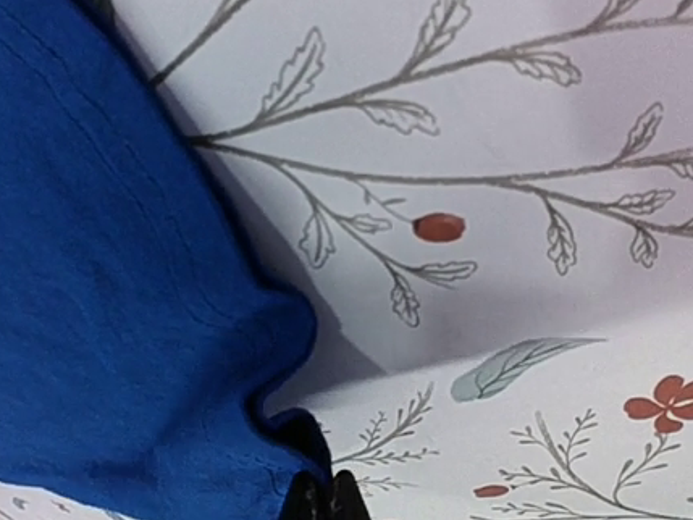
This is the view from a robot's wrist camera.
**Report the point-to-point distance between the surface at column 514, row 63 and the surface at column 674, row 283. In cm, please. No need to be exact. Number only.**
5

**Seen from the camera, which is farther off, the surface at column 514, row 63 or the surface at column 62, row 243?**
surface at column 62, row 243

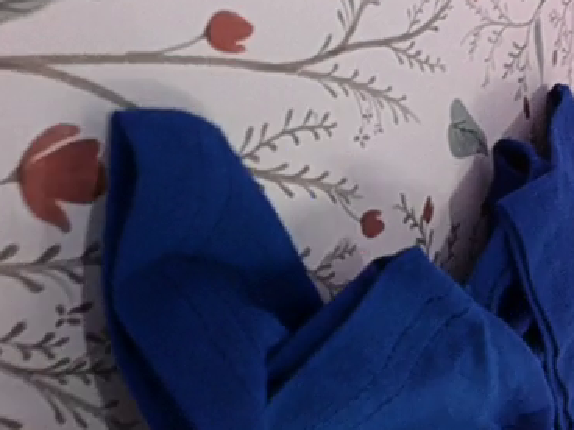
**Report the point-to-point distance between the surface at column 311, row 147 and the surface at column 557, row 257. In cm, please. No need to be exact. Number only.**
11

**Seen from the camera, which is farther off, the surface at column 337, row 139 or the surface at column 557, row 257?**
surface at column 557, row 257

